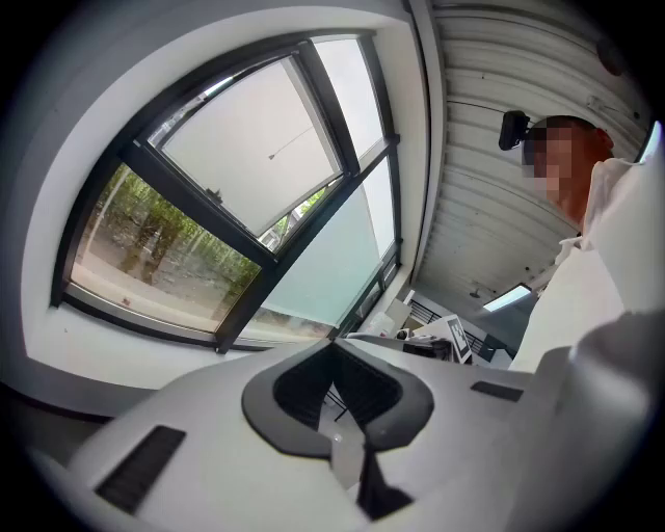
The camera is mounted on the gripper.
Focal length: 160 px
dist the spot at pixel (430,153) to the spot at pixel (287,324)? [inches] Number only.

86.9

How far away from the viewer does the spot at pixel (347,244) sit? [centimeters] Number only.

157.1

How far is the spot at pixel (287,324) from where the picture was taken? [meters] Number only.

1.484

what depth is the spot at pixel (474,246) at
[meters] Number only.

1.881

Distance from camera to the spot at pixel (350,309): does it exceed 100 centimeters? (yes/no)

yes

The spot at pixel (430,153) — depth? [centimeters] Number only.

117.3

